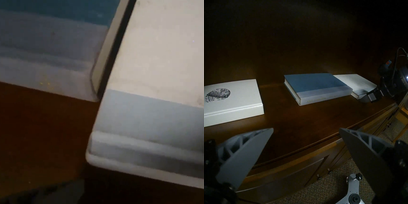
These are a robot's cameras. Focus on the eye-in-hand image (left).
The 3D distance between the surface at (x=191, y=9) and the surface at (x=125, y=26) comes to 4.3 cm.
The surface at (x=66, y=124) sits 13.8 cm from the camera.
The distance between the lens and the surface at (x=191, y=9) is 13.9 cm.
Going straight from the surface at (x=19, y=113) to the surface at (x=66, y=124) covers 3.0 cm.
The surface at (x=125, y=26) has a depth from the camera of 14.5 cm.
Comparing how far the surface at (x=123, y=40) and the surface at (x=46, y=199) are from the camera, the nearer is the surface at (x=46, y=199).
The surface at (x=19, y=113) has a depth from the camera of 14.6 cm.
